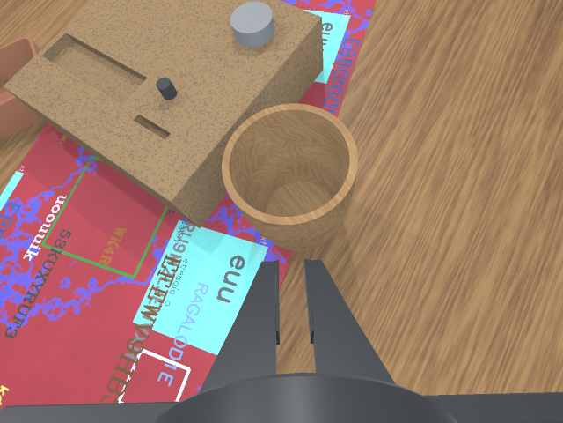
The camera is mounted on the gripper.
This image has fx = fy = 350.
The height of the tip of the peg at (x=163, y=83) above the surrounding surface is 10 mm.
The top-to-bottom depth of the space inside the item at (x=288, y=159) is 70 mm.
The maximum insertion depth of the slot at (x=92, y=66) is 7 mm.
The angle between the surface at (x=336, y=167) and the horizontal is 85 degrees.
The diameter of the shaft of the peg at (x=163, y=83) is 9 mm.
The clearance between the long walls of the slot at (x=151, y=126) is 5 mm.
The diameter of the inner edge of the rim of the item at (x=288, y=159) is 58 mm.
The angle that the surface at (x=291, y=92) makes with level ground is 90 degrees.
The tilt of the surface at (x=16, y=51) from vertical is 0 degrees.
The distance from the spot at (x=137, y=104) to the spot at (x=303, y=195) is 123 mm.
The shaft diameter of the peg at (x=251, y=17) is 28 mm.
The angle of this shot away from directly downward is 22 degrees.
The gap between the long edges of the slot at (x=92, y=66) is 25 mm.
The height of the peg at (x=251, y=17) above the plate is 11 mm.
